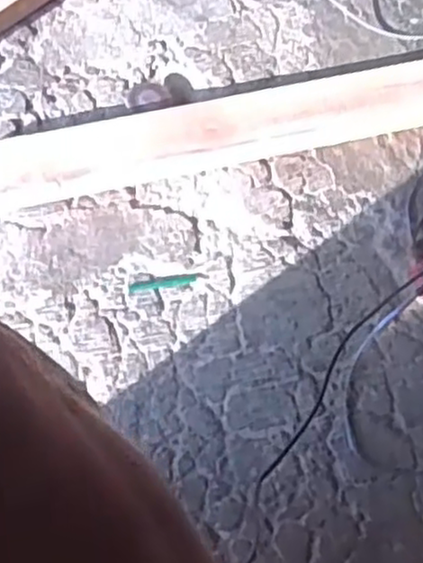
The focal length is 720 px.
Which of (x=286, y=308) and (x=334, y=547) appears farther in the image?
(x=286, y=308)

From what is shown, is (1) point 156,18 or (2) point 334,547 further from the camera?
(1) point 156,18

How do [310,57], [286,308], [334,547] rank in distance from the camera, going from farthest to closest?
[310,57]
[286,308]
[334,547]

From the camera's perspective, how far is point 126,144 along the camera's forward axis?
1.338m

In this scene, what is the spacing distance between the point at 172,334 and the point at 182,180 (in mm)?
300

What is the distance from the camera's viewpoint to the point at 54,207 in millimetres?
1329

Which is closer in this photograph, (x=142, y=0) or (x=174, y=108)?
(x=174, y=108)

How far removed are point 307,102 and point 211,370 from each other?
55.3cm

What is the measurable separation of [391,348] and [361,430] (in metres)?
0.149

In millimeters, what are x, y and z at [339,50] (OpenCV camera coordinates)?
(274, -491, 1510)

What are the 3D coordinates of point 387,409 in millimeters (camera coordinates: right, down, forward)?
(285, 205, 1243)

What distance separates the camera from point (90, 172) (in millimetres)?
1337

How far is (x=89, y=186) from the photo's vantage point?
1.346 m

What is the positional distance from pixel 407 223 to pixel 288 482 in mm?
520

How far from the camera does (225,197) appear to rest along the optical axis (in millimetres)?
1378

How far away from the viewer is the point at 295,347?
1.269 meters

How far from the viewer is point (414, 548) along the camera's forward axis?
46.13 inches

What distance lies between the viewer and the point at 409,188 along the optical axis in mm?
1392

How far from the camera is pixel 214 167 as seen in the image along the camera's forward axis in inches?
54.01

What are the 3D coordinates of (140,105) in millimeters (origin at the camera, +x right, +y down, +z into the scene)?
(-141, -353, 1418)

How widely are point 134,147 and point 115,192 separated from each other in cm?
9.2

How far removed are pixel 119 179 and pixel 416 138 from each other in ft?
1.926

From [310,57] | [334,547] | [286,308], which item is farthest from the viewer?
[310,57]
